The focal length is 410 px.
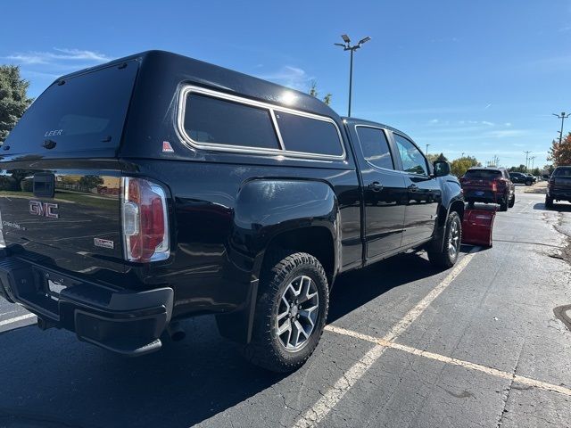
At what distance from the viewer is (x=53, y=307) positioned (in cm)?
259

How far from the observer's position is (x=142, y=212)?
6.97 ft

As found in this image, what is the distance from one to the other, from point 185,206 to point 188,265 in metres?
0.34

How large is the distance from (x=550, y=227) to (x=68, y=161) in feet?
41.3

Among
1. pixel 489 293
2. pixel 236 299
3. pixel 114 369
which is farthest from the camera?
pixel 489 293

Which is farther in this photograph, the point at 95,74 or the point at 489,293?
the point at 489,293

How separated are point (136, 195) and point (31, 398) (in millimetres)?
1724

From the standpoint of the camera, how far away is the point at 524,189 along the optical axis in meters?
38.7

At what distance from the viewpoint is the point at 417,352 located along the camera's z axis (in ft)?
11.3

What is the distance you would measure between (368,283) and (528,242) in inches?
210

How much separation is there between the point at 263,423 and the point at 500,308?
10.8 feet

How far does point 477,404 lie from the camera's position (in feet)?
8.93

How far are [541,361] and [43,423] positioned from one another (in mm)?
3672

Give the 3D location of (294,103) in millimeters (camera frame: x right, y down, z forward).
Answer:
(78, -918, 3377)

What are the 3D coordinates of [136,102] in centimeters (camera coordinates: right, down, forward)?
(-85, -64, 231)

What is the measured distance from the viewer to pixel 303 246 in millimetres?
3377

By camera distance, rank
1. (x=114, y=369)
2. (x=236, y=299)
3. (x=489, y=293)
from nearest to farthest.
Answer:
(x=236, y=299) < (x=114, y=369) < (x=489, y=293)

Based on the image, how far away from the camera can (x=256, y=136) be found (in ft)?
9.50

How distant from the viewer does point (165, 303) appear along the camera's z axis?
2199 millimetres

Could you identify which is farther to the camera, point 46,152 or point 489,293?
point 489,293

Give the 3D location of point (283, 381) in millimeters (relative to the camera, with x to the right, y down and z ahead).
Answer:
(-16, 1230, 2980)

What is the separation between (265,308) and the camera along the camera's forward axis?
9.02ft

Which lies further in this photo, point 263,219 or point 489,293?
point 489,293
